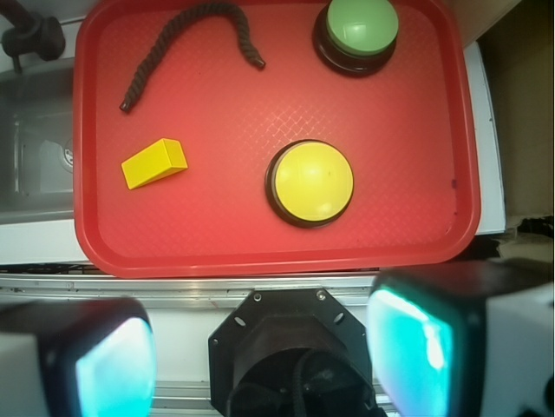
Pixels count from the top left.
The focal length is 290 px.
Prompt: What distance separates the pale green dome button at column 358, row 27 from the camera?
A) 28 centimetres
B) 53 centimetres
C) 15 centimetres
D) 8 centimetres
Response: A)

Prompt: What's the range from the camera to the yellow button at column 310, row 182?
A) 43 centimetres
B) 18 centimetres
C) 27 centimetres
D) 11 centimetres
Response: C)

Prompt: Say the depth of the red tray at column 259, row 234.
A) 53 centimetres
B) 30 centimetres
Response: B)

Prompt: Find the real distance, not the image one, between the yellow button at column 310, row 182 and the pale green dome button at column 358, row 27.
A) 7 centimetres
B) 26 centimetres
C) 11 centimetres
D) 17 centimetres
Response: D)

